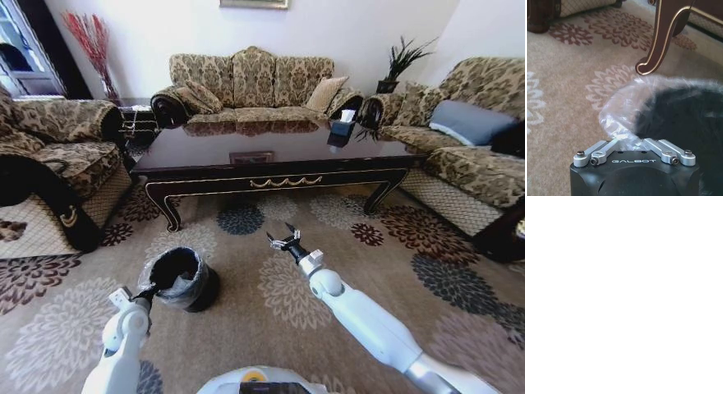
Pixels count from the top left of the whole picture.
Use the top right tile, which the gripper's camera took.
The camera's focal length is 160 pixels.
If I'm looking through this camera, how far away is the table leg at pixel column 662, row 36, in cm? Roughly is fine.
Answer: ~61 centimeters
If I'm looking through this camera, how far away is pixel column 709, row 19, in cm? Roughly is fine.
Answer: ~52 centimeters
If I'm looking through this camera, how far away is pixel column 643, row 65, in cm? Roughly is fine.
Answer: ~71 centimeters
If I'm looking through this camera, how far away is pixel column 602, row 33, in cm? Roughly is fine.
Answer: ~90 centimeters
